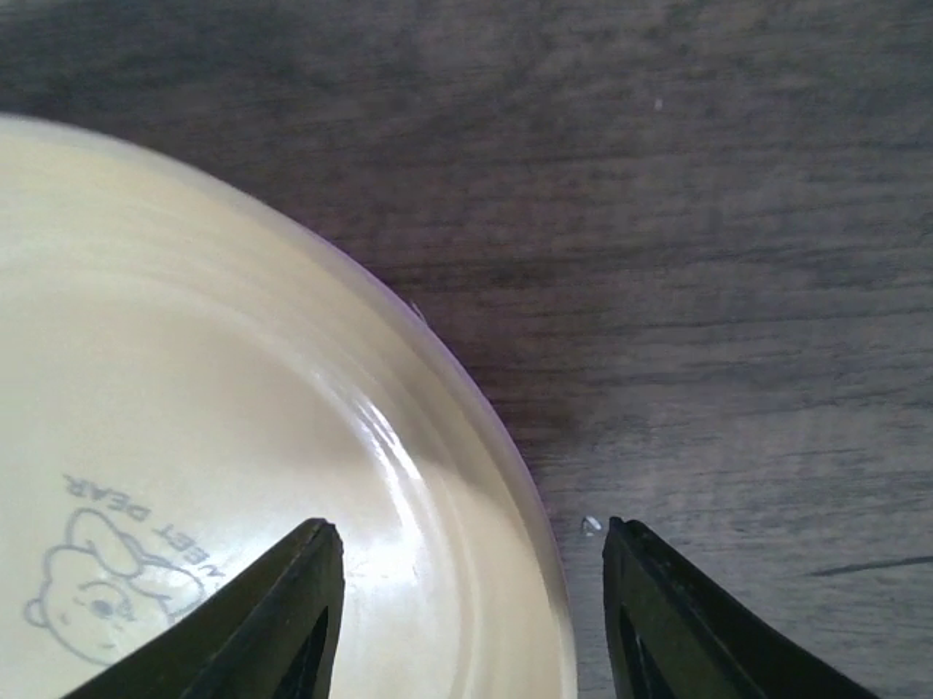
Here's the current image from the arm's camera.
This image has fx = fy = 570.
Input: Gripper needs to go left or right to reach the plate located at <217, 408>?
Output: Left
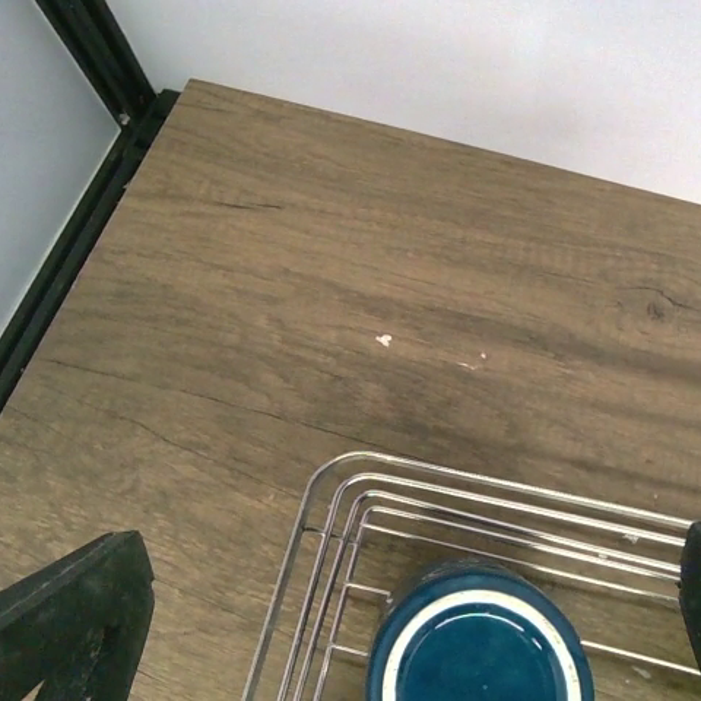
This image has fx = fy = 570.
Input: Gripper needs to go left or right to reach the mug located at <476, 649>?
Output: Right
